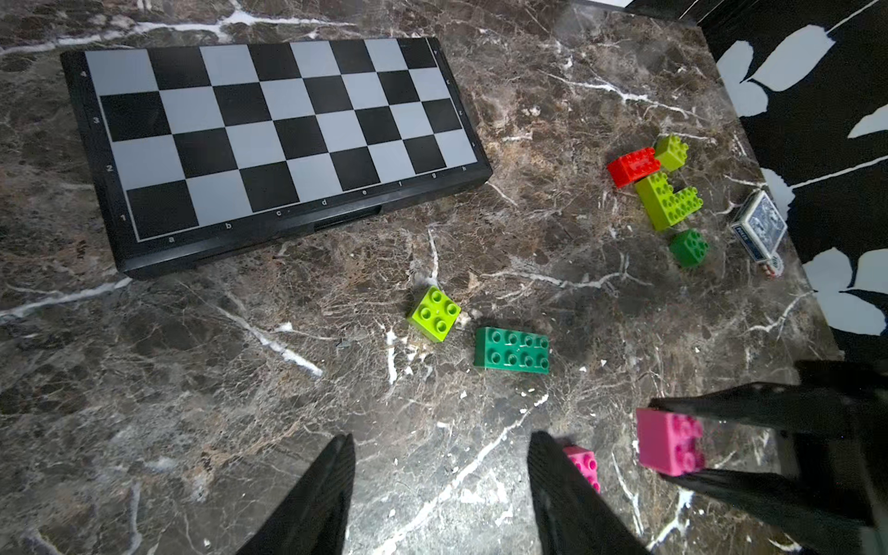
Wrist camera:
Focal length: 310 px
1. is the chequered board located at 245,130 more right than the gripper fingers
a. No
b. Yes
a
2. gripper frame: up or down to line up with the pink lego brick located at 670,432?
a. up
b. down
b
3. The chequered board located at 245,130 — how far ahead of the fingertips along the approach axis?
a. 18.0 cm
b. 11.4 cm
a
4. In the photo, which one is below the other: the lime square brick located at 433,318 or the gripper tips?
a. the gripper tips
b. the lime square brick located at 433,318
a
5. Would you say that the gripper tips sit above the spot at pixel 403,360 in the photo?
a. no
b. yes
a
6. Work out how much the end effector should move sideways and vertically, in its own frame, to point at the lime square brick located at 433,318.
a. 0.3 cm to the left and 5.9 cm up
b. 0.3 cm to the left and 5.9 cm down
b
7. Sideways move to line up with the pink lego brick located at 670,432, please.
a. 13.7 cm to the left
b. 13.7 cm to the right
b
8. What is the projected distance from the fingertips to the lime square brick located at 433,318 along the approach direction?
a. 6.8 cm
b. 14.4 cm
b
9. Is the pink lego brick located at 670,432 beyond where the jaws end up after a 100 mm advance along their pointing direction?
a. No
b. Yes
a
